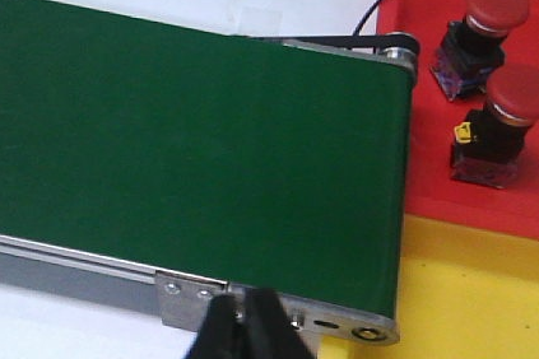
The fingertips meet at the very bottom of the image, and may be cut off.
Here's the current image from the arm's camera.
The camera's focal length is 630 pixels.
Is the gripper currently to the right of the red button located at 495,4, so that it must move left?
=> no
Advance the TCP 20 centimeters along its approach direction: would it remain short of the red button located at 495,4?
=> yes
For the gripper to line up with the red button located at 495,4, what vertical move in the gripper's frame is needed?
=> 3.2 centimeters up
